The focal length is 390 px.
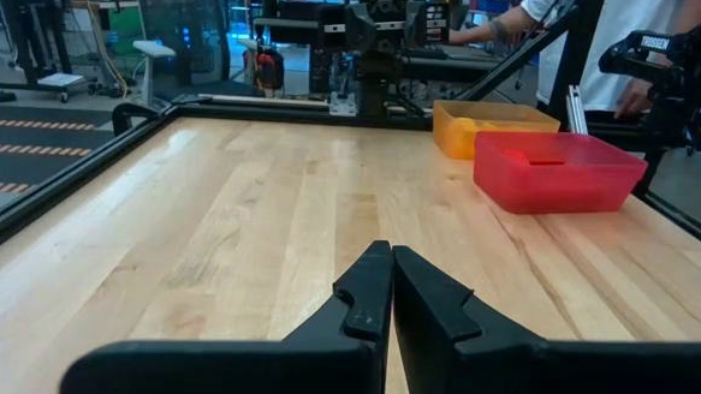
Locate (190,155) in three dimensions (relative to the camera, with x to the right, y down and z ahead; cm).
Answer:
(-23.4, -6.1, 57.4)

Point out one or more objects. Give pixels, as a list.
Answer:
- person (605, 88)

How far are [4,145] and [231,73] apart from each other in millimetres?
1665

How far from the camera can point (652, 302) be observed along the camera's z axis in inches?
13.17

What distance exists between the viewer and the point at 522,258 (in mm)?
386

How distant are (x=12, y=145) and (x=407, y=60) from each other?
9.771 ft

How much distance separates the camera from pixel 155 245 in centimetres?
37.0

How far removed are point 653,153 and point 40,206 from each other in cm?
103.6

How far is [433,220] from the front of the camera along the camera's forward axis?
447mm

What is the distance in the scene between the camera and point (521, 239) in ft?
1.37

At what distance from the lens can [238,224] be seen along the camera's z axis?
414mm

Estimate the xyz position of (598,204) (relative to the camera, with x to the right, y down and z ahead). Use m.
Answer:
(0.310, 0.010, 0.476)

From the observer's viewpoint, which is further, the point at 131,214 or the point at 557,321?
the point at 131,214

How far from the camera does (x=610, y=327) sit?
305 mm

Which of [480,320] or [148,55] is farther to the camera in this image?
[148,55]

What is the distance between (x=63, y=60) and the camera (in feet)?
13.80

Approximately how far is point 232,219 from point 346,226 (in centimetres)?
12.3

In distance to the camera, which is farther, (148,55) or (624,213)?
(148,55)
